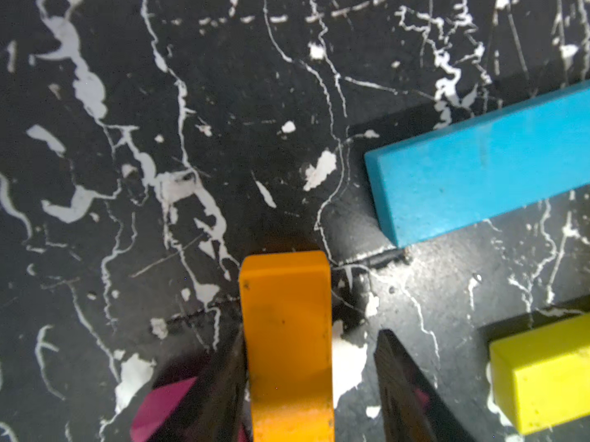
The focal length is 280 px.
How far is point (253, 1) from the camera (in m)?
0.084
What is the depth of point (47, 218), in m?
0.089
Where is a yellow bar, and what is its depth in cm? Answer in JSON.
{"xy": [286, 282], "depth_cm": 8.0}
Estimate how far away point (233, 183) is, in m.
0.093
